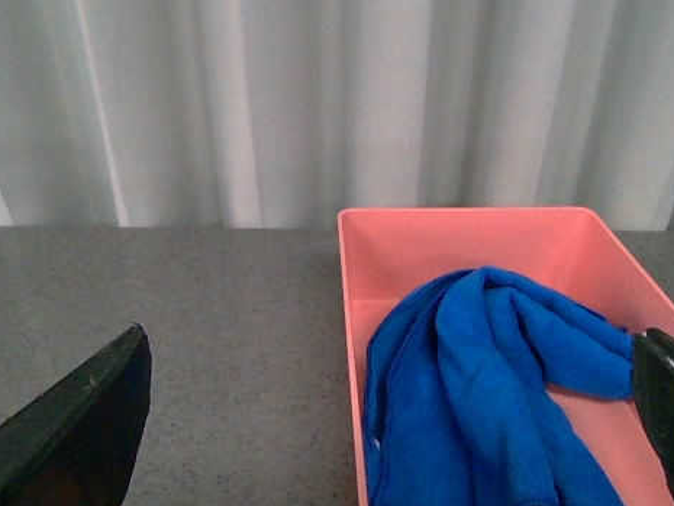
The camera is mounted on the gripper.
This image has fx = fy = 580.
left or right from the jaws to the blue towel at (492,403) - Right.
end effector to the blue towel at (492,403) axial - 19.7 cm.
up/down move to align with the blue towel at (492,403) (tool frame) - Down by 23.6 cm.
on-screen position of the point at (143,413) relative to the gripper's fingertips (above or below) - Below.
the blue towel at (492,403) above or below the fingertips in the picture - Below.
